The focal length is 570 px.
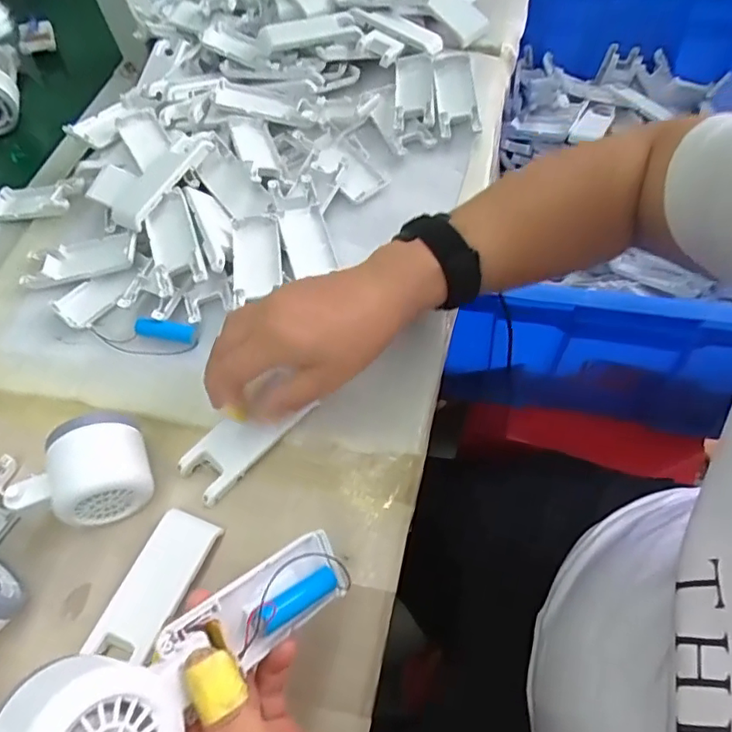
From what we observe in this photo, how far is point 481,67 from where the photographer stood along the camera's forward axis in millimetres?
584

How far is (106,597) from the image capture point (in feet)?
1.173

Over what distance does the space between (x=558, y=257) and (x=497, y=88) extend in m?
0.287

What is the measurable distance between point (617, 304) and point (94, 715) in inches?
18.71

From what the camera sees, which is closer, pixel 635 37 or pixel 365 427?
pixel 365 427

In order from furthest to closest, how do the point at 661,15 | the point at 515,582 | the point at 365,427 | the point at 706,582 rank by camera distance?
1. the point at 661,15
2. the point at 515,582
3. the point at 365,427
4. the point at 706,582

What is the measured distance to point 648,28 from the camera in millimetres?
718

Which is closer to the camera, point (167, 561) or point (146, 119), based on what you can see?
point (167, 561)

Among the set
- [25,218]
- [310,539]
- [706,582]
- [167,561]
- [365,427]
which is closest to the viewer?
[706,582]

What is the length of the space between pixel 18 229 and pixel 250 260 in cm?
23.5

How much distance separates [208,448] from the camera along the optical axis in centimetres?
39.6

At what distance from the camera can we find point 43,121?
0.666 meters

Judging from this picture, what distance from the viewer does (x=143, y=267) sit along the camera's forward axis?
47.8cm

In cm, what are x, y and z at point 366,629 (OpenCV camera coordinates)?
(0.0, 15.7, 34.1)

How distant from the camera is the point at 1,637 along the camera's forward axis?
35.3 cm

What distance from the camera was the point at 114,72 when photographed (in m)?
0.639

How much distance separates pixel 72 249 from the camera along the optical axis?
49.8 cm

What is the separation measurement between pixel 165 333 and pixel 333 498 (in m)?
0.191

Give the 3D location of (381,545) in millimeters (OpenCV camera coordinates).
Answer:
(10, 116, 369)

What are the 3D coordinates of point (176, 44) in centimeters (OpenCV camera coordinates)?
(-19.6, -33.3, 59.4)

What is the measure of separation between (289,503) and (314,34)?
0.460m

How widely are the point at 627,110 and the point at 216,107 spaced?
55.7cm
